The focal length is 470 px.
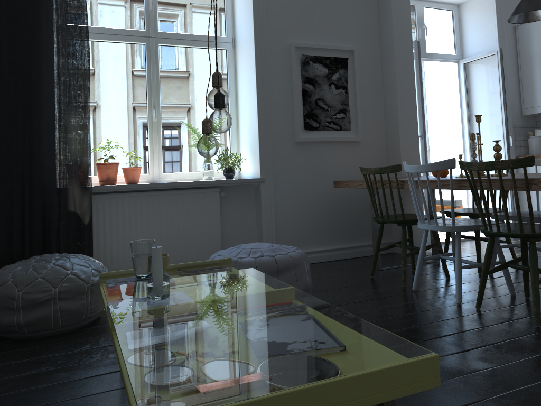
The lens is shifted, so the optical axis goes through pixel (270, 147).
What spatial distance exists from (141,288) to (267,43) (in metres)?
5.52

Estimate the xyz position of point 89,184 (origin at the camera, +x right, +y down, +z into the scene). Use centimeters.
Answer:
(-128, 26, 330)

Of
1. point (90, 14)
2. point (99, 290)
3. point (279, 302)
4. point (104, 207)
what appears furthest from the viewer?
point (279, 302)

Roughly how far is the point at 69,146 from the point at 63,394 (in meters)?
1.91

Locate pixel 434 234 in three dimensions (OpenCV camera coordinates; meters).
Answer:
(1.17, 0.62, 3.33)

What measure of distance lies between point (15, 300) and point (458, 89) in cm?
505

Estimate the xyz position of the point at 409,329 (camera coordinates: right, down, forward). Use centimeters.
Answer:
(69, 90, 230)

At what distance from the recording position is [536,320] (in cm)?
225

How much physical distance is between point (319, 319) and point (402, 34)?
516 cm

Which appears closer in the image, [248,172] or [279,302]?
[248,172]

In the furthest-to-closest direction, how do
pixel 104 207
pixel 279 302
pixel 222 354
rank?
1. pixel 222 354
2. pixel 279 302
3. pixel 104 207

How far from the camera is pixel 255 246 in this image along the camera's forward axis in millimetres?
2712

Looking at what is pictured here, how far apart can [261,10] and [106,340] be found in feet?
9.39

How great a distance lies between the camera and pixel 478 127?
3040 mm

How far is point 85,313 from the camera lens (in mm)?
2522

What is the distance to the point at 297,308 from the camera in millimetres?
7689

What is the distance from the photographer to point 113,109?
13.2 ft

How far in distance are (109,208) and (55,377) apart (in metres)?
1.70

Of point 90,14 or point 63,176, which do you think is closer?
point 63,176

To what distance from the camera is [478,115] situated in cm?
303

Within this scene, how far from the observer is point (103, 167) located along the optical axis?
3.64 m

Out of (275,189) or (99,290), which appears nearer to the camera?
(99,290)

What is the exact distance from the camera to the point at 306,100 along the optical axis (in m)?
4.20
